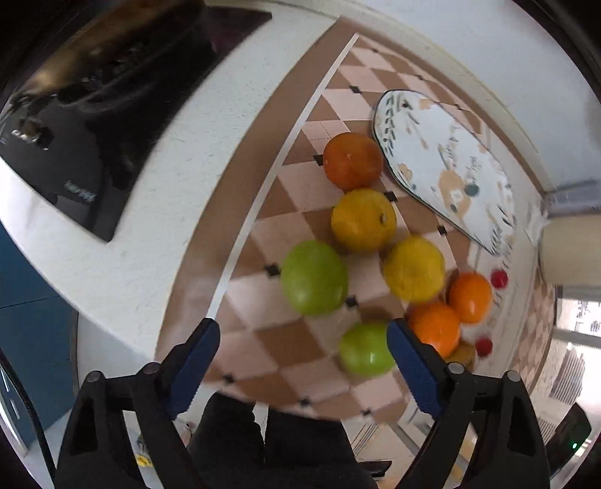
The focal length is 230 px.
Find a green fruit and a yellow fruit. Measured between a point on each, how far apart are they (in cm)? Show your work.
Green fruit: at (314, 277), depth ≈ 17.5 cm
Yellow fruit: at (364, 219), depth ≈ 17.6 cm
Difference in the image plane ≈ 6.0 cm
Depth difference = 17.6 - 17.5 = 0.1 cm
Distance = sqrt(difference in the image plane^2 + depth difference^2) = sqrt(6.0^2 + 0.1^2) = 6.0 cm
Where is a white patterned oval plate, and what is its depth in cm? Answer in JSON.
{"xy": [437, 160], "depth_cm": 23.6}
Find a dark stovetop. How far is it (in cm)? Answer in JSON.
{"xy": [136, 106], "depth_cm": 17.5}
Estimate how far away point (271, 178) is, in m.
0.207
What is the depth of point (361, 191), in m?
0.187
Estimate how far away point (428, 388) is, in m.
0.062
